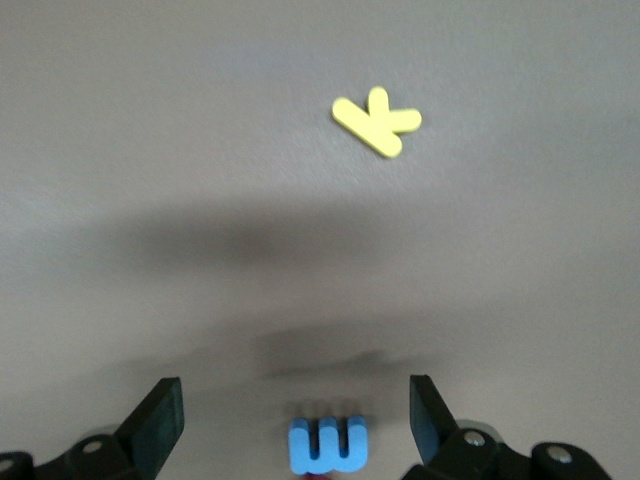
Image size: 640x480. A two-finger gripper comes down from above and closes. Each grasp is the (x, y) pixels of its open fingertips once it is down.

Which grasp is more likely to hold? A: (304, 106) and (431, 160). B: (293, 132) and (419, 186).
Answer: A

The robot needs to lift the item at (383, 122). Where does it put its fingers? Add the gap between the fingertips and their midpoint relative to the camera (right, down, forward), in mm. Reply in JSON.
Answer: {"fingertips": [[343, 161], [404, 77]], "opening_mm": 43, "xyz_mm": [22, -52, 163]}

